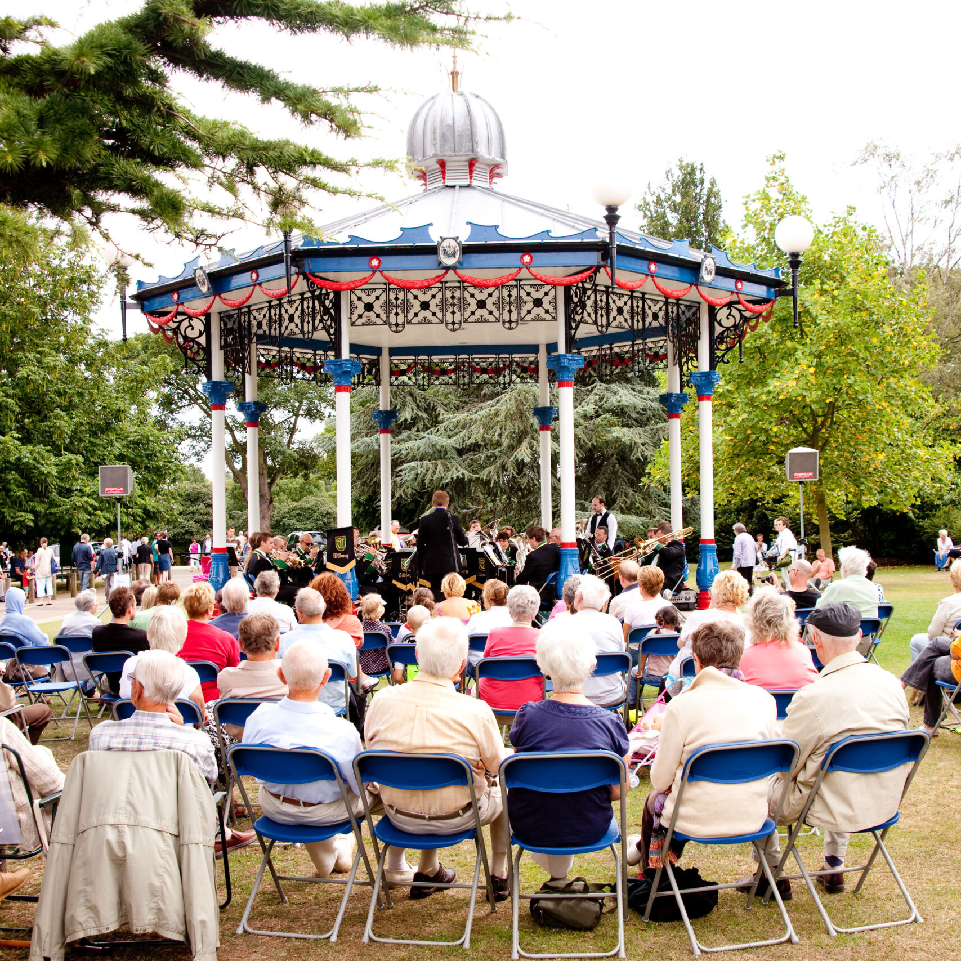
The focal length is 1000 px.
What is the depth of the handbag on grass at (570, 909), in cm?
396.9
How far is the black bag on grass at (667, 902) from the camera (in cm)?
412.1
